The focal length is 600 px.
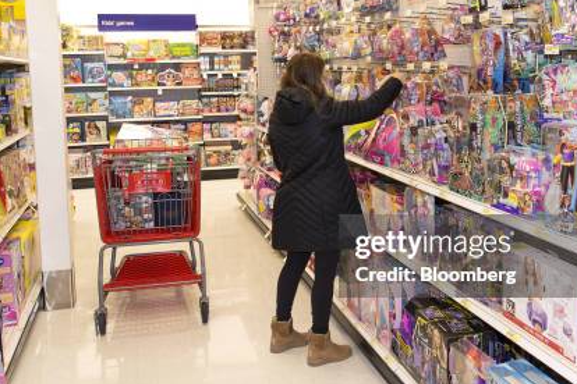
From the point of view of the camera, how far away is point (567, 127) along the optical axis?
173cm

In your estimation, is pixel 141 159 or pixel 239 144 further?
pixel 239 144

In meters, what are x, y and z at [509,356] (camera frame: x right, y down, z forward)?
(0.84, 0.63, 2.35)

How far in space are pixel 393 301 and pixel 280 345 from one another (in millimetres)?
741

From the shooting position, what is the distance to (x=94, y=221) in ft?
21.2

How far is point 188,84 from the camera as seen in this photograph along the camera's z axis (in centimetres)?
906

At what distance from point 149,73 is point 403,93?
263 inches

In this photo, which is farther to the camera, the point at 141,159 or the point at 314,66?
the point at 141,159

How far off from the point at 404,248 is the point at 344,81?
4.21ft

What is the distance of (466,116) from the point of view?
7.47ft

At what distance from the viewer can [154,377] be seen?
10.2 ft

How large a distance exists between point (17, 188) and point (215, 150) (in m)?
5.54

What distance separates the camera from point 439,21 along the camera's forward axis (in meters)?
2.83

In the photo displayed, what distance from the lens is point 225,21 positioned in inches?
386

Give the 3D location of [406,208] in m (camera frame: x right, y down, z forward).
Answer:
(0.56, 0.07, 2.91)

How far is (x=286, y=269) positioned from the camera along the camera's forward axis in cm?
324

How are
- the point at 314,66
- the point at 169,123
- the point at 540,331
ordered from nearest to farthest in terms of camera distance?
the point at 540,331 → the point at 314,66 → the point at 169,123

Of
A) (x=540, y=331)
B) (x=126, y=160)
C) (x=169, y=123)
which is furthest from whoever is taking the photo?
(x=169, y=123)

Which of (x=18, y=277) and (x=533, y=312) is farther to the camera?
(x=18, y=277)

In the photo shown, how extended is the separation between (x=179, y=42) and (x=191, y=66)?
41cm

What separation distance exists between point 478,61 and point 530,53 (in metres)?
0.23

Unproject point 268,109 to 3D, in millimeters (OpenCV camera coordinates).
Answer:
(-186, -755, 5399)

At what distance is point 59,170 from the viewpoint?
386cm
